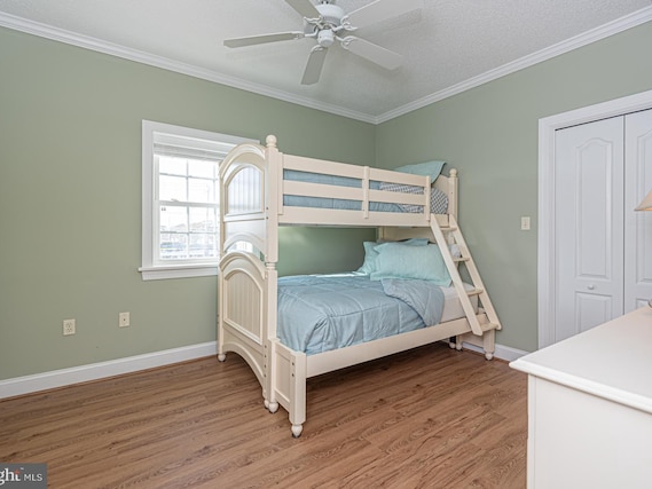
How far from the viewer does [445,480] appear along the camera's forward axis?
1477 millimetres

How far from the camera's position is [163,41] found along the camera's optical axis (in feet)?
8.23

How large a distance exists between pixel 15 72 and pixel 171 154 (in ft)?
3.39

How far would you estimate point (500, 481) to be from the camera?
1.46 metres

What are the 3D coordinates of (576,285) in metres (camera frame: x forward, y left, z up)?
(2.52, -1.92, -0.31)

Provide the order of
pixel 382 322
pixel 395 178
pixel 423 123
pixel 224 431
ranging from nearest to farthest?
pixel 224 431 < pixel 382 322 < pixel 395 178 < pixel 423 123

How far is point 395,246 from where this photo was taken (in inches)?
122

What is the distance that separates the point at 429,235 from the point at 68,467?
9.85 feet

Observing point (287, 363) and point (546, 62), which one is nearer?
point (287, 363)

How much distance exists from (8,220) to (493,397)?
340cm

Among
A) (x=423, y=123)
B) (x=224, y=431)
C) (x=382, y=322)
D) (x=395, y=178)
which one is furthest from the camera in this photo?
(x=423, y=123)

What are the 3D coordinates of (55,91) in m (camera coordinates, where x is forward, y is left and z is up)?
(2.41, 1.89, 1.07)

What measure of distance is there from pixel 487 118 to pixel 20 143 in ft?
11.8

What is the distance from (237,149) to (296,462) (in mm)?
2063

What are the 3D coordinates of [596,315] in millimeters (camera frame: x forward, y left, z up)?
(2422, -1985, -521)

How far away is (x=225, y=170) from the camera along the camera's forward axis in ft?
9.32

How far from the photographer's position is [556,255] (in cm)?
263

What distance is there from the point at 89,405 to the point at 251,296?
119 centimetres

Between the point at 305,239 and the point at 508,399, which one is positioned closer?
the point at 508,399

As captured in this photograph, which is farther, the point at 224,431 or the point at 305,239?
the point at 305,239

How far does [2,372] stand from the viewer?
2279 millimetres

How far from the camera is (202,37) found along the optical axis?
2.43m

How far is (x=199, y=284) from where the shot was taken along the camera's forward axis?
3000 mm
